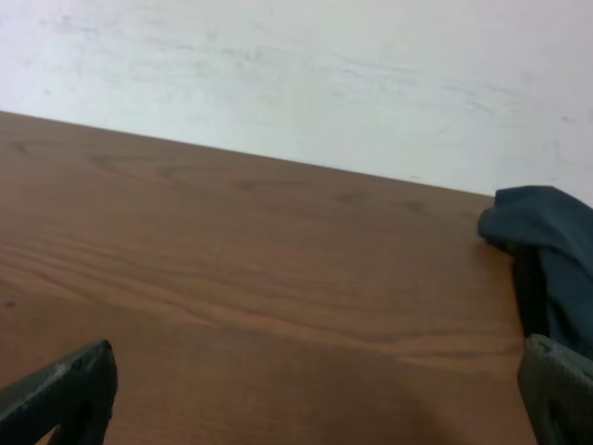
The surface at (85,93) has a depth from the camera of 611 millimeters.
From the viewpoint of this photo, the surface at (286,334) is 324 millimeters away.
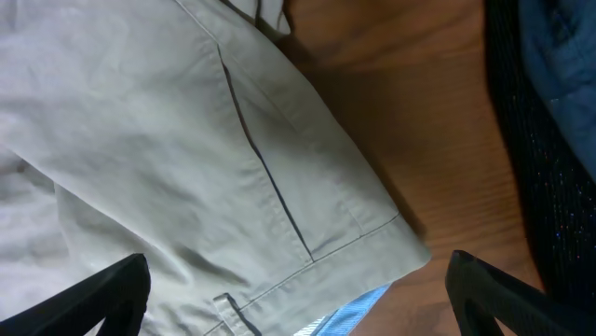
The surface at (477,134) has a depth from the camera of 226 millimeters.
From the viewpoint of this photo, the surface at (448,205) is 224 millimeters away.
